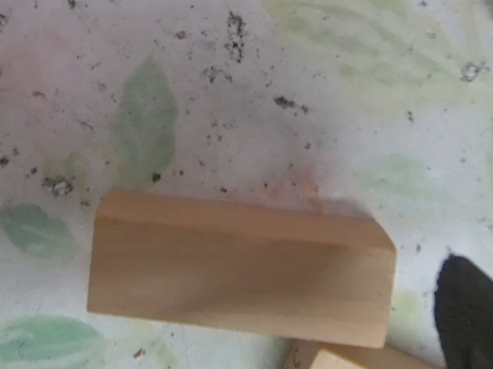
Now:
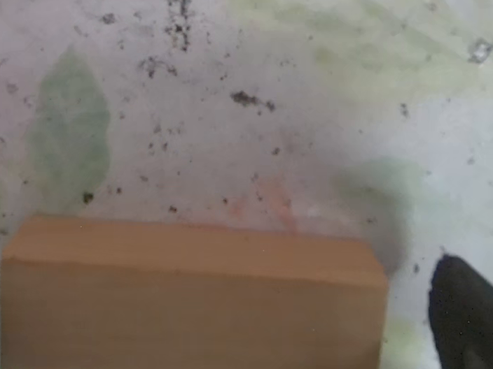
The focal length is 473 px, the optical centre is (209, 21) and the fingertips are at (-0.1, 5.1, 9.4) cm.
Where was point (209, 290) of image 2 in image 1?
[255, 250]
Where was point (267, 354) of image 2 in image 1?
[299, 306]
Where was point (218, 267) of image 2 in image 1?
[263, 232]
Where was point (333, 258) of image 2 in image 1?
[352, 233]
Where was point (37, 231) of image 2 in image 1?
[118, 200]
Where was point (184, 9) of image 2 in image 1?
[240, 30]
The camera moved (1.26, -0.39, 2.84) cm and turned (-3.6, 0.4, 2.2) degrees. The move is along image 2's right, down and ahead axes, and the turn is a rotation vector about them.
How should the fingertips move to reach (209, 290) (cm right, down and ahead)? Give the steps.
In image 1: (255, 250)
Lens distortion: small
Without the rotation = (255, 250) rotated by (3.6, -0.4, -2.2) degrees = (258, 212)
Disparity in y = 212 - 290 = -78 px
Pixels from centre = 212 - 21 = 191 px
Depth = (focal length · move down - pixels from centre · move ahead) / disparity = (473 · (-0.39) - 191 · 2.84) / (-78) = (-184.47 - 542.44) / (-78) = -726.91 / (-78) = 9.3 cm
Right of the camera ≈ 0.0 cm
Down from the camera ≈ 5.0 cm
From the fingertips = (right, down, depth) - fingertips = (0.0, 5.0, 9.3) - (-0.1, 5.1, 9.4) = (0.1, -0.1, -0.1) cm
Between the fingers? yes
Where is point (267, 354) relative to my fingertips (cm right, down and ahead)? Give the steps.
In image 1: (299, 306)
Lens distortion: small
Without the rotation = (299, 306) rotated by (3.6, -0.4, -2.2) degrees = (302, 263)
Disparity in y = 263 - 354 = -91 px
Pixels from centre = 263 - 21 = 242 px
Depth = (focal length · move down - pixels from centre · move ahead) / disparity = (473 · (-0.39) - 242 · 2.84) / (-91) = (-184.47 - 687.28) / (-91) = -871.75 / (-91) = 9.6 cm
Right of the camera ≈ 1.2 cm
Down from the camera ≈ 6.3 cm
From the fingertips = (right, down, depth) - fingertips = (1.2, 6.3, 9.6) - (-0.1, 5.1, 9.4) = (1.3, 1.2, 0.2) cm
Between the fingers? maybe
